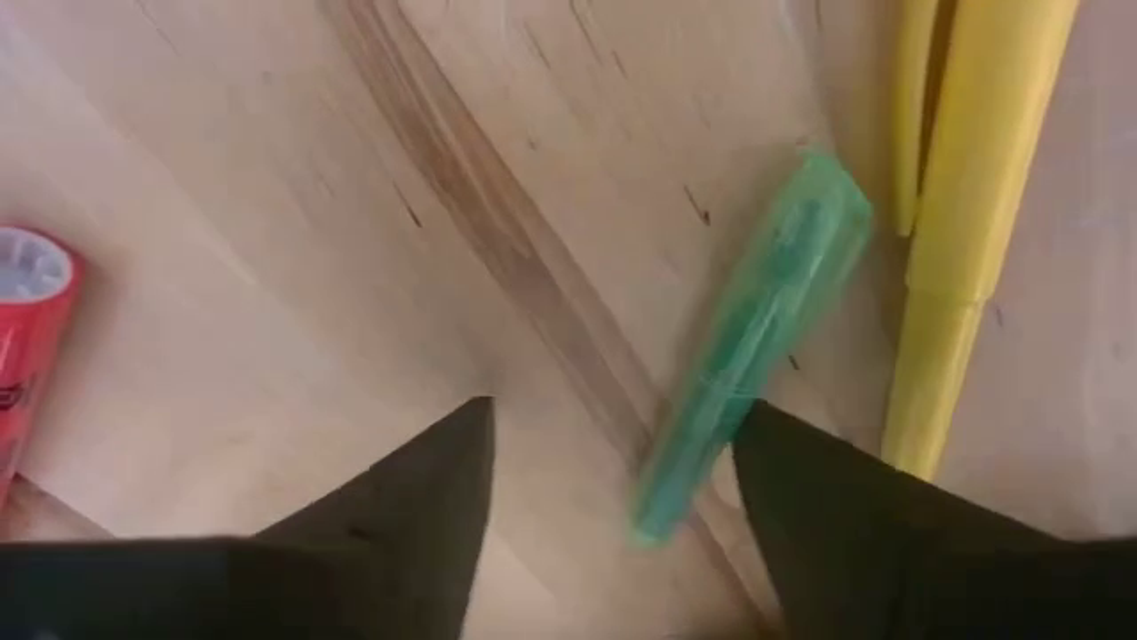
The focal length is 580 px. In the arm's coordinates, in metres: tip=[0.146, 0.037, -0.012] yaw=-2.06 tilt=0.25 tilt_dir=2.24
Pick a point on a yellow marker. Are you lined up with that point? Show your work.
Yellow marker: pixel (969, 249)
Where the gripper would land: (619, 405)
Gap right in the image ~ 0.048 m
Gap up in the image ~ 0.040 m
Image right, in the arm's axes = (cos(yaw), sin(yaw)) = (cos(-2.06), sin(-2.06)) = (-0.470, -0.883)
Image up, in the arm's axes = (-sin(yaw), cos(yaw)) = (0.883, -0.470)
Move = gap right * image right + gap up * image up = 0.048 * (-0.470, -0.883) + 0.040 * (0.883, -0.470) = (0.013, -0.061) m
Goal = tip + move = (0.146, 0.037) + (0.013, -0.061) = (0.159, -0.024) m
Distance to move = sqrt(0.013**2 + (-0.061)**2) = 0.062 m
Lined up (within 0.02 m)? 0.062 >= 0.02, so no
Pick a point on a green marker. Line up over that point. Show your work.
Green marker: pixel (747, 338)
Where the gripper would land: (619, 405)
Gap right in the image ~ 0.020 m
Gap up in the image ~ 0.021 m
Image right, in the arm's axes = (cos(yaw), sin(yaw)) = (cos(-2.06), sin(-2.06)) = (-0.470, -0.883)
Image up, in the arm's axes = (-sin(yaw), cos(yaw)) = (0.883, -0.470)
Move = gap right * image right + gap up * image up = 0.020 * (-0.470, -0.883) + 0.021 * (0.883, -0.470) = (0.009, -0.028) m
Goal = tip + move = (0.146, 0.037) + (0.009, -0.028) = (0.155, 0.009) m
Distance to move = sqrt(0.009**2 + (-0.028)**2) = 0.029 m
Lined up to begin with (within 0.02 m)? 0.029 >= 0.02, so no
